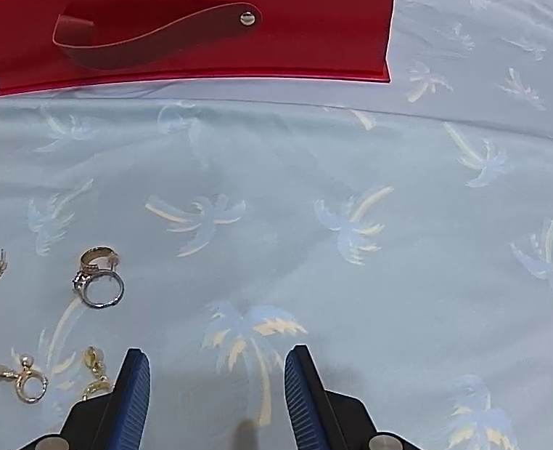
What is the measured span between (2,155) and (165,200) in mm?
133

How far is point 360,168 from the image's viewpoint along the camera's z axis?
242 mm

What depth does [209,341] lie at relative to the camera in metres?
0.18

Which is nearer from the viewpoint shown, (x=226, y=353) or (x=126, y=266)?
(x=226, y=353)

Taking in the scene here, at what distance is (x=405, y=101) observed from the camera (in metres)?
0.29

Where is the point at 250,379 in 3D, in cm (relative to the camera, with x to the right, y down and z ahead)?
(-0.9, 6.0, 16.8)

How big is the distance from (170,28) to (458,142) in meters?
0.19

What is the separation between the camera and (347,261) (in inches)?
8.04

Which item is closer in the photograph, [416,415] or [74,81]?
[416,415]

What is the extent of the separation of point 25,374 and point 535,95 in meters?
0.39

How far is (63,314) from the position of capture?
185 mm

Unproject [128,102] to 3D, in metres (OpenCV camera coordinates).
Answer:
(-0.092, -0.079, 0.270)

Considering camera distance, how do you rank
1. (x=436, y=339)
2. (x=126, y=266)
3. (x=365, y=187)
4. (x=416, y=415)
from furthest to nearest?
(x=365, y=187) → (x=126, y=266) → (x=436, y=339) → (x=416, y=415)

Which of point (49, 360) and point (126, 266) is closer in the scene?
point (49, 360)

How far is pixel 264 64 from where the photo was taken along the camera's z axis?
306mm

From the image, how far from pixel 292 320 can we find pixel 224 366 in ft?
0.11

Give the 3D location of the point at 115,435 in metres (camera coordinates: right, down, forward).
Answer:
(-0.032, 0.043, 0.080)

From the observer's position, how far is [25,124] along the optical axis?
27.8 centimetres

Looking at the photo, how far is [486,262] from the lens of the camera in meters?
0.20

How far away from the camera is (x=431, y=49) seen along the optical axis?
343 mm

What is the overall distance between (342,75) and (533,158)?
0.14 meters

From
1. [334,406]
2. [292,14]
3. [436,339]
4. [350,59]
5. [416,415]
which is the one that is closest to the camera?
[334,406]

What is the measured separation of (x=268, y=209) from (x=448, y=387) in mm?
120
